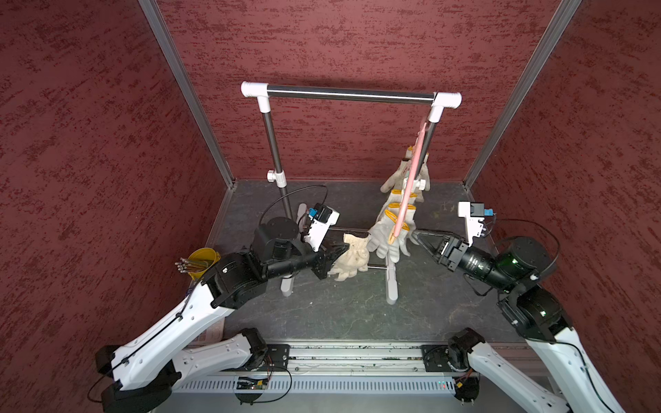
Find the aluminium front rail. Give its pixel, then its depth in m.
(342, 358), 0.766 m
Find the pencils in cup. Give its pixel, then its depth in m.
(184, 265), 0.754 m
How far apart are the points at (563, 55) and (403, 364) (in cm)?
104.6
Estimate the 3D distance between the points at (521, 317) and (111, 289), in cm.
89.4
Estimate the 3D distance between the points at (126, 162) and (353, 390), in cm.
88.1
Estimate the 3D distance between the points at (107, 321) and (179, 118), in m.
0.652
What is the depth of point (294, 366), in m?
0.745
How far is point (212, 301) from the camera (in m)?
0.399
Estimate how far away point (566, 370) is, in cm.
40.5
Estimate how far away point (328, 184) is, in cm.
122.6
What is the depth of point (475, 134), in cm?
105.9
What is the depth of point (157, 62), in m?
0.773
